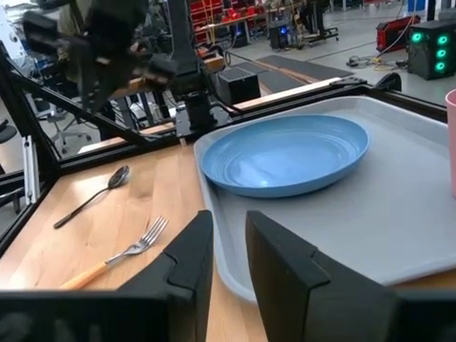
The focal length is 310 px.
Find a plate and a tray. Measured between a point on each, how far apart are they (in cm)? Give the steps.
Plate: pixel (285, 156), depth ≈ 50.9 cm
Tray: pixel (387, 219), depth ≈ 33.2 cm
Offset across the image ≈ 10.1 cm
Depth offset = 50.9 − 33.2 = 17.7 cm
Distance = √(offset across the image² + depth offset²) = √(10.1² + 17.7²) = 20.4 cm
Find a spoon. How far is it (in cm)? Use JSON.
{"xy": [118, 179], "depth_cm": 59.1}
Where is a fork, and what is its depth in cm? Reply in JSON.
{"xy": [145, 241], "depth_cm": 40.3}
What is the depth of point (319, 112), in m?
0.637
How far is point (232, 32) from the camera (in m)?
4.761
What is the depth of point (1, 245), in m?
0.481
